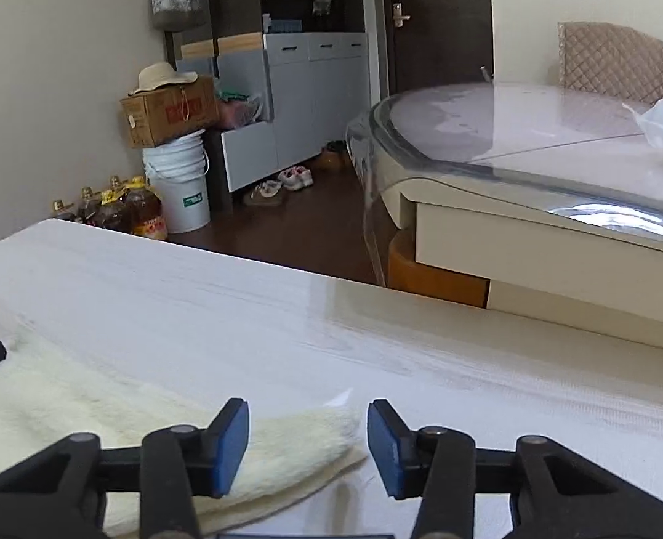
**Question:** Can you tell if the surface at (124, 414) is more than 9 centimeters away from the camera?
**Answer:** Yes

**Question:** Along the viewing direction, how far away is the surface at (200, 45), in cm? A rough figure will do. Digits only.
**Answer:** 229

**Question:** does the surface at (444, 403) sit closer to the lens than the surface at (132, 164) does
**Answer:** Yes

**Question:** Looking at this photo, is the surface at (43, 483) or the surface at (125, 118) farther from where the picture was taken?
**Answer:** surface at (125, 118)

**Question:** Give the depth of the surface at (420, 303) relative to the camera. I need it in cm. A rough figure will do. Digits only.
**Answer:** 30

**Question:** Length of the straight line joining the surface at (200, 45) and the surface at (132, 164), in cm? A rough figure will do. Digits only.
**Answer:** 82

**Question:** Quick check: how far is the surface at (444, 403) from the surface at (43, 483), in cm? A rough figure will do. Digits only.
**Answer:** 18

